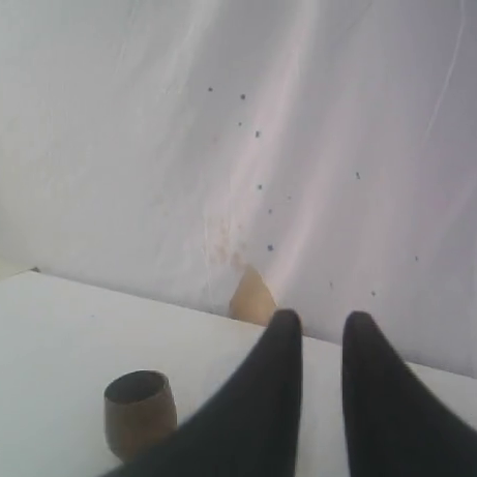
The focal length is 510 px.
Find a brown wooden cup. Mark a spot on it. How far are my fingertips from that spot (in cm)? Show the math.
Where the fingertips would meet: at (322, 370), depth ~ 12.0 cm
Brown wooden cup: at (139, 404), depth ~ 54.6 cm
Forward = object depth - fingertip depth = 54.6 - 12.0 = 42.6 cm
Right of the fingertips ~ -18.9 cm
Down from the fingertips ~ 15.4 cm
Distance = sqrt(forward**2 + right**2 + down**2) = sqrt(42.6**2 + (-18.9)**2 + 15.4**2) = 49.1 cm
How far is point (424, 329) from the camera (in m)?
0.751
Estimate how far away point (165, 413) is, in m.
0.572
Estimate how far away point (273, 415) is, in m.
0.074
